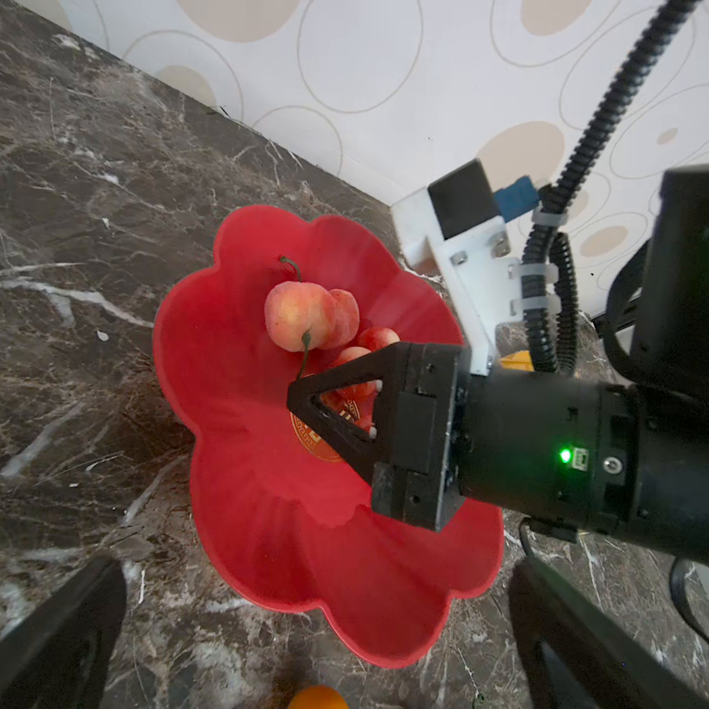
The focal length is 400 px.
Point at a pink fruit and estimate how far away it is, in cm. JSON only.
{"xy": [299, 303], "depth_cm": 24.3}
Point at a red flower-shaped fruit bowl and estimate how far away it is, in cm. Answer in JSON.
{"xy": [299, 545], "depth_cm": 21.1}
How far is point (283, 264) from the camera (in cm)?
27.2
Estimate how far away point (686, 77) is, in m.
0.38
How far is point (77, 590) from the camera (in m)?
0.08
